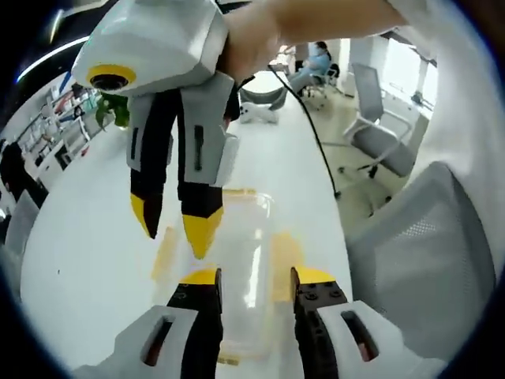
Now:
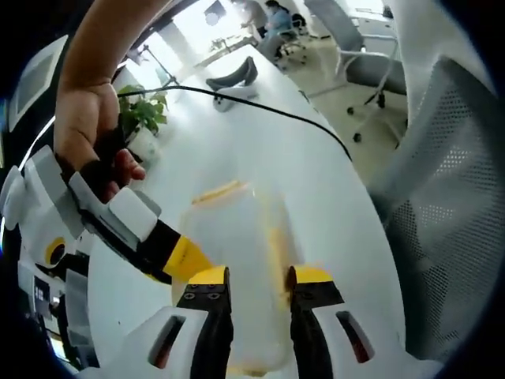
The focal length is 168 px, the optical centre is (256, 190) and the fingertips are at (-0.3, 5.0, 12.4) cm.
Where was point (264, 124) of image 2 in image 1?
[277, 149]
